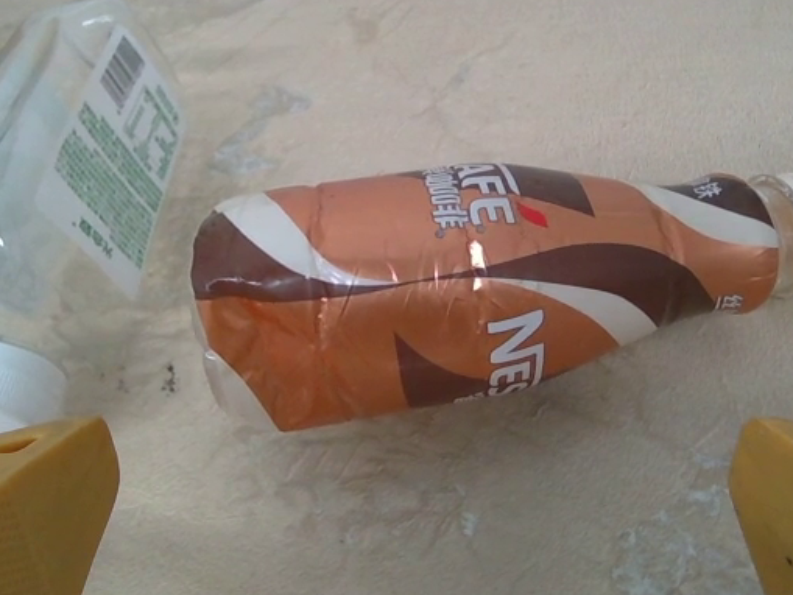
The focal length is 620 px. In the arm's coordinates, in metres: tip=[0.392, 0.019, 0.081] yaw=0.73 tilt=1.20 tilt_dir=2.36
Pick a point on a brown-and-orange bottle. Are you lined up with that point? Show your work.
Brown-and-orange bottle: pixel (366, 298)
Where the gripper would land if it went straight down: (468, 559)
Error right in the picture: about -0.015 m
Error up in the picture: about 0.037 m
Picture right, in the arm's axes = (cos(yaw), sin(yaw)) = (cos(0.73), sin(0.73)) = (0.745, 0.667)
Picture up, in the arm's axes = (-sin(yaw), cos(yaw)) = (-0.667, 0.745)
Move = error right * picture right + error up * picture up = -0.015 * (0.745, 0.667) + 0.037 * (-0.667, 0.745) = (-0.036, 0.018) m
Goal = tip + move = (0.392, 0.019) + (-0.036, 0.018) = (0.356, 0.037) m
Length of the move = sqrt((-0.036)^2 + 0.018^2) = 0.040 m
Lined up (within 0.02 m)? 0.040 >= 0.02, so no
